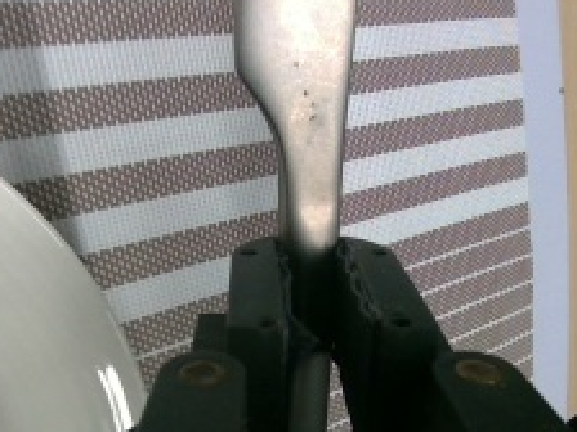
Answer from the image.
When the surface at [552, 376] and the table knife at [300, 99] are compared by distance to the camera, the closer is the table knife at [300, 99].
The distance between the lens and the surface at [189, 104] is 0.168 m.
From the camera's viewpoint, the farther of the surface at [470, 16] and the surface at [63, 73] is the surface at [470, 16].
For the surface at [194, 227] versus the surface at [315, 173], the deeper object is the surface at [194, 227].
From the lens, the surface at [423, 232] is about 0.225 m away.
